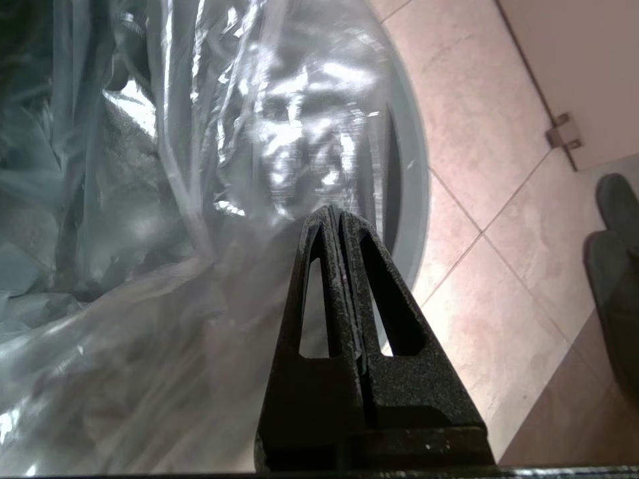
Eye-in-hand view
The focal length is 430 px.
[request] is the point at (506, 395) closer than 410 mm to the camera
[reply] no
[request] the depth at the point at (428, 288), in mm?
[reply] roughly 507 mm
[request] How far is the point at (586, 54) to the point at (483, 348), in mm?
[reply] roughly 403 mm
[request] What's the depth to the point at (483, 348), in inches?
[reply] roughly 20.3 in
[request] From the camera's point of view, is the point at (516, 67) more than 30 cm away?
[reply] yes
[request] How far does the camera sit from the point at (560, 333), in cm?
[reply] roughly 55.4 cm
